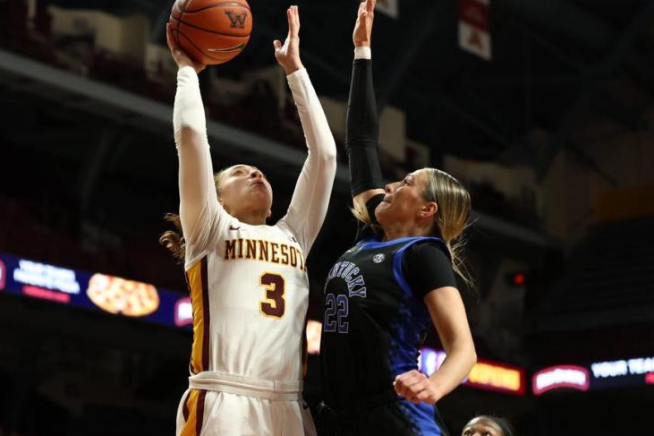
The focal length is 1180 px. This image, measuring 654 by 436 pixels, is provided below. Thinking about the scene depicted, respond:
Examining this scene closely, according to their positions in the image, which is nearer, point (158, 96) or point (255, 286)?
point (255, 286)

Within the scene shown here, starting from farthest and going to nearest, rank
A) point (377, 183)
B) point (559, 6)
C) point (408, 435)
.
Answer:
point (559, 6)
point (377, 183)
point (408, 435)

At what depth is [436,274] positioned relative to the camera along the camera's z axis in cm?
366

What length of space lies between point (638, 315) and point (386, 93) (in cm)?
675

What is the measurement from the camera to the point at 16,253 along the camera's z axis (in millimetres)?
15866

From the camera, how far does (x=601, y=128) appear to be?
28.5m

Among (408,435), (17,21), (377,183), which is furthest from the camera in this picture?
(17,21)

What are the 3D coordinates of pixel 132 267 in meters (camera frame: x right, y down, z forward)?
(-2.95, 0.75, 17.87)

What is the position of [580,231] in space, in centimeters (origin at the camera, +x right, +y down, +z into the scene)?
(590, 31, 2757)

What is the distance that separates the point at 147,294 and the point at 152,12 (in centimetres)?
616

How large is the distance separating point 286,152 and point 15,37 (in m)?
5.17

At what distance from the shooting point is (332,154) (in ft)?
13.9

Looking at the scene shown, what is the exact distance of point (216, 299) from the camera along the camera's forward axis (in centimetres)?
381

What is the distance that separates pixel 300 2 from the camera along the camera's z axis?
23936 mm

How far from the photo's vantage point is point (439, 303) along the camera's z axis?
3.62 metres

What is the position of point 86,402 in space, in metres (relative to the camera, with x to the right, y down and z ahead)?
(-4.20, 3.22, 20.52)

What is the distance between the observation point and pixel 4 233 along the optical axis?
1623 cm

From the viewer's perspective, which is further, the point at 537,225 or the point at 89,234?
the point at 537,225

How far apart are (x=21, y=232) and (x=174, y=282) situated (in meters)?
2.53

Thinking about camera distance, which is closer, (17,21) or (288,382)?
(288,382)

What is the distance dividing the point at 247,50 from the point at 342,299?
2057cm

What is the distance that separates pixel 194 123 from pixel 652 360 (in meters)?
19.7

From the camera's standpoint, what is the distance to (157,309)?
56.3 feet
